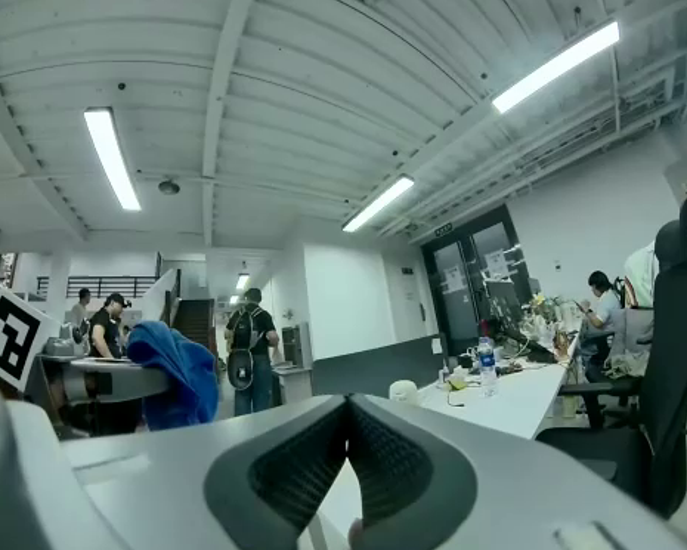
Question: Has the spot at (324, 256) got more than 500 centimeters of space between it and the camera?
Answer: Nope.

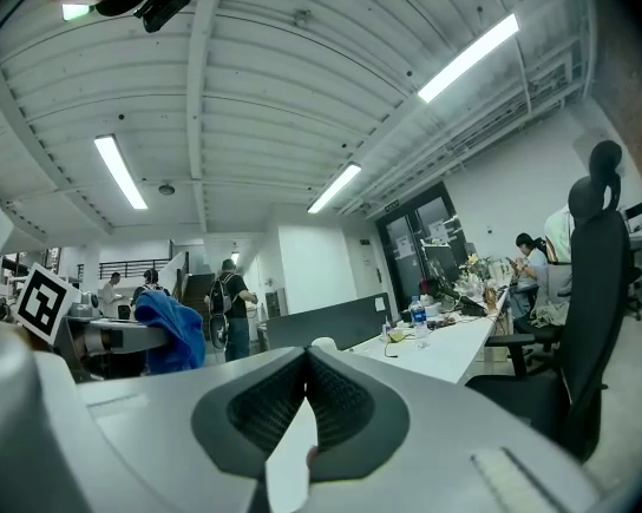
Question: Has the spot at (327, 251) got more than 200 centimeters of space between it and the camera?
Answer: Yep.

